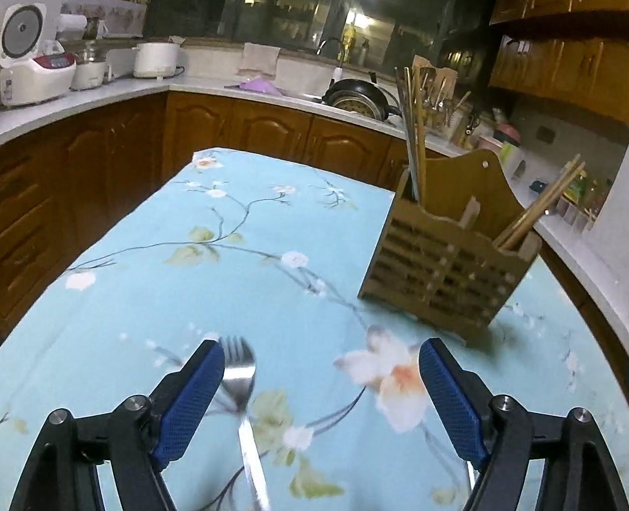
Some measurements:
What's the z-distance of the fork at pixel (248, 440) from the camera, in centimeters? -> 17cm
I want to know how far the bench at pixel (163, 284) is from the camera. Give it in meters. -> 0.25m
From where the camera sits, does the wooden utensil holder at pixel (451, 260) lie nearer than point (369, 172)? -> yes
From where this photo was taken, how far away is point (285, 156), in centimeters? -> 131cm
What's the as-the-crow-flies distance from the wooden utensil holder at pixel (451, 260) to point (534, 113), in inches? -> 76in
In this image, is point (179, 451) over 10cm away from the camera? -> no
